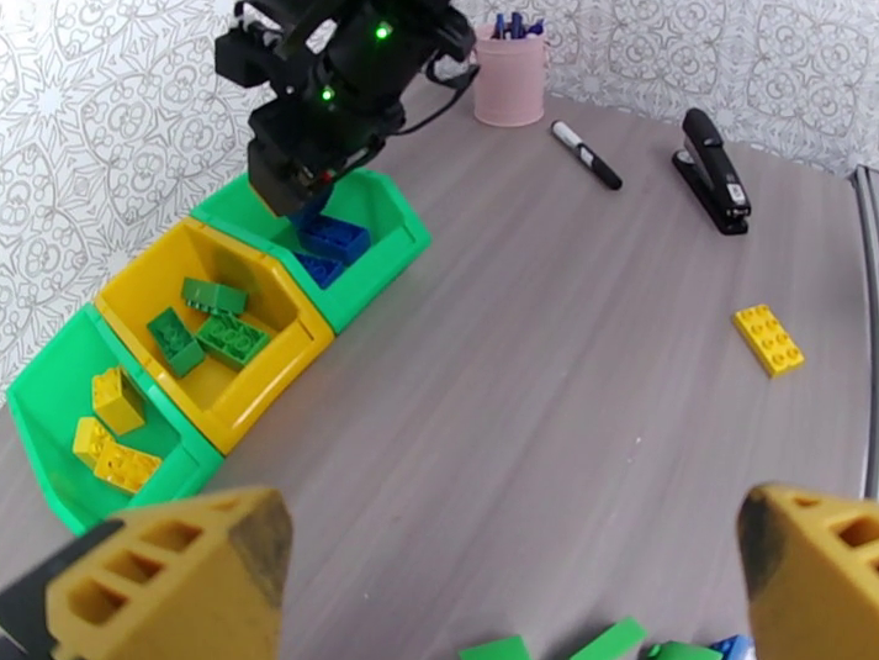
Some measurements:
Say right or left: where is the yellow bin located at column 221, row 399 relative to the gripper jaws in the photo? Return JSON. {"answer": "left"}
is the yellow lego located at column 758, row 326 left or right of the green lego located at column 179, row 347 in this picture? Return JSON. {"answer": "right"}
